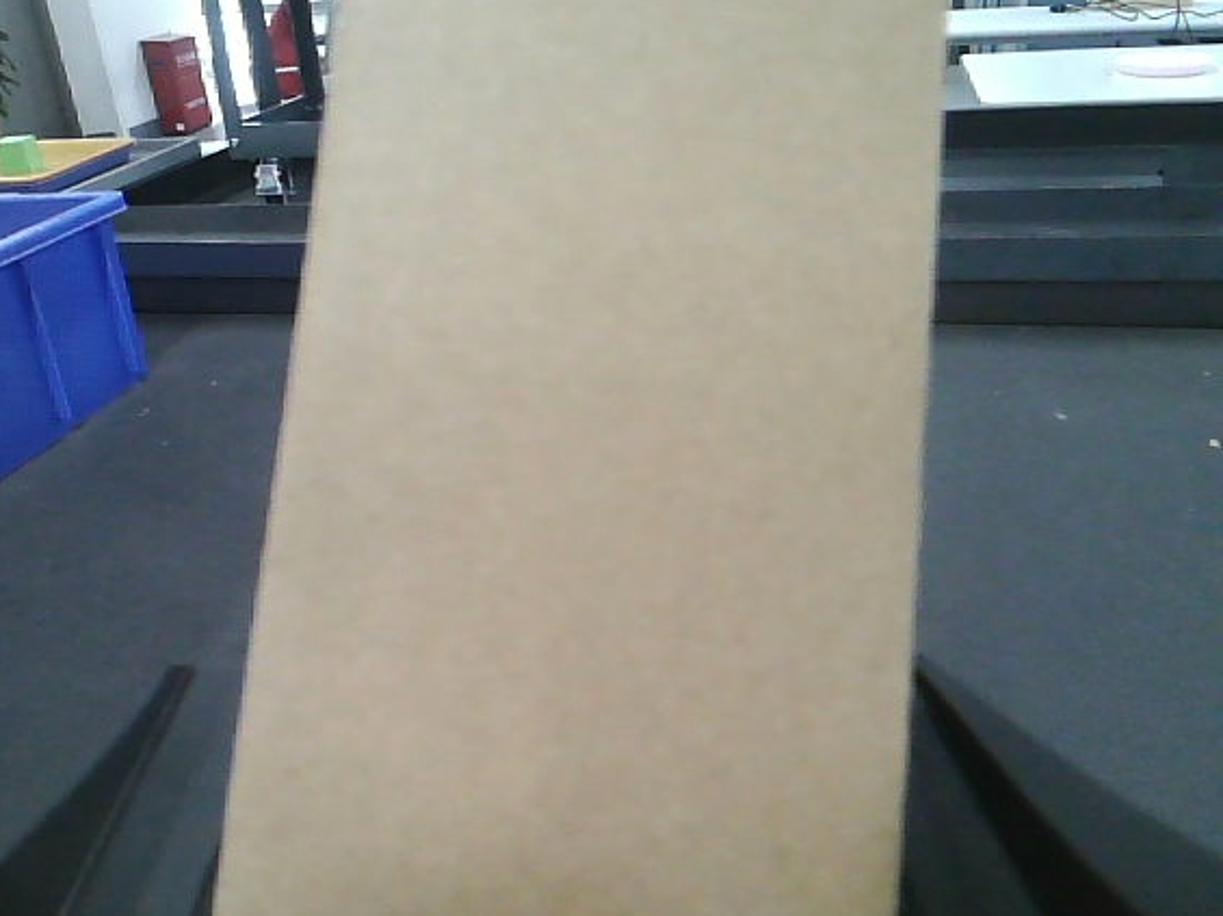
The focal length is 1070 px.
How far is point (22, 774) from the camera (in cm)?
56.8
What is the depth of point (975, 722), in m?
0.097
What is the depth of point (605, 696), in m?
0.083
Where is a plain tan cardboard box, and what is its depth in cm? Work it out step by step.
Location: (598, 496)
Opposite edges: (277, 457), (921, 493)
Size in the image = √((921 - 277)² + (493 - 457)²) = 645 px
Physical size ≈ 5.1 cm
Distance from the camera = focal length × physical size / size in the image = 1070 × 5.1 / 645 = 8.5 cm
